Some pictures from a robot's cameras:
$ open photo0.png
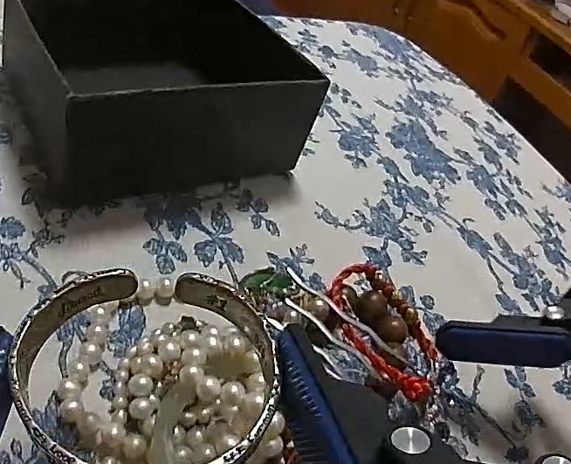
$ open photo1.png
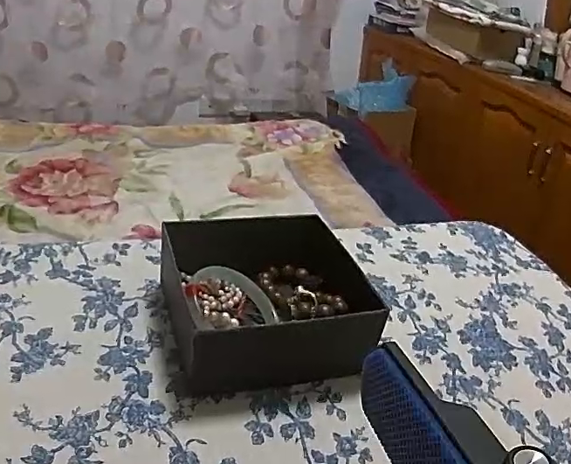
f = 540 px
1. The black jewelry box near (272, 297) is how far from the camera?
around 0.389 metres
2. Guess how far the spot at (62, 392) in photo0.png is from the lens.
around 0.154 metres
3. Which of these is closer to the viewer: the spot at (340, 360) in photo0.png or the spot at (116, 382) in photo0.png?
the spot at (116, 382) in photo0.png
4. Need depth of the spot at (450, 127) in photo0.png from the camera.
around 0.404 metres
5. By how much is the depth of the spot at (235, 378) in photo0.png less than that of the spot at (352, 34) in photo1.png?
2.186 metres
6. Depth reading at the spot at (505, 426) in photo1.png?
around 0.337 metres
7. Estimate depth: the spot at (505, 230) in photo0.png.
around 0.326 metres
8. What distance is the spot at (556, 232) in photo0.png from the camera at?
around 0.353 metres
